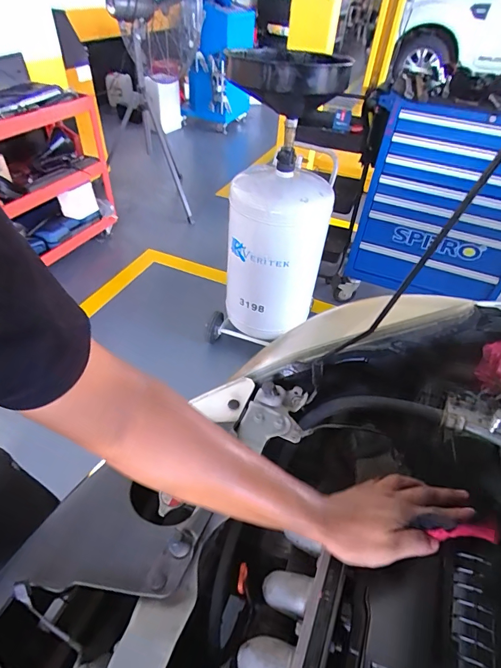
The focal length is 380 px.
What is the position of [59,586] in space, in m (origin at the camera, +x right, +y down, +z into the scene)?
(-0.219, 0.290, 0.435)

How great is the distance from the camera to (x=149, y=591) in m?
0.43

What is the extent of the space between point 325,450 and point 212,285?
1.42 metres

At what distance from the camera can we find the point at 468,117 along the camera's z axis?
1235mm

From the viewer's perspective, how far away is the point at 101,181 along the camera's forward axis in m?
2.27

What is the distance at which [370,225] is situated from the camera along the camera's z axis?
161.7cm

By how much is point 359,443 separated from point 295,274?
0.79 metres

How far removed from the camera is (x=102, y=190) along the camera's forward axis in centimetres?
227.0

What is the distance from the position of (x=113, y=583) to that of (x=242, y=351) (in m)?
1.27

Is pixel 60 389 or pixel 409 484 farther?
pixel 409 484

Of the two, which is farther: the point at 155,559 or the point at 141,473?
the point at 155,559

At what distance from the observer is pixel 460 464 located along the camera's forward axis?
62.1 centimetres

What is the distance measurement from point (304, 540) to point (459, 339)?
0.45 metres

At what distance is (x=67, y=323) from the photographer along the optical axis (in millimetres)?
277

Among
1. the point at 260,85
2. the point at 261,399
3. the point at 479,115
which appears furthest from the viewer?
the point at 479,115

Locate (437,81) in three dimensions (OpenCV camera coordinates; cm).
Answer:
(61.7, -83.3, 125.1)

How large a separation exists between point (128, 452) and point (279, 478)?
157 mm

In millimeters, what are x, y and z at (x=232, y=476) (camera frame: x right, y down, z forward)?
(-19, 144, 384)

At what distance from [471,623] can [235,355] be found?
1.39m

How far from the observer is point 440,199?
1.40 meters

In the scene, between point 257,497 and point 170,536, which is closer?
point 257,497

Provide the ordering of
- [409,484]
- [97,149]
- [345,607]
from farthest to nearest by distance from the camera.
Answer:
1. [97,149]
2. [409,484]
3. [345,607]

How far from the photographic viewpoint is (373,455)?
0.66 m
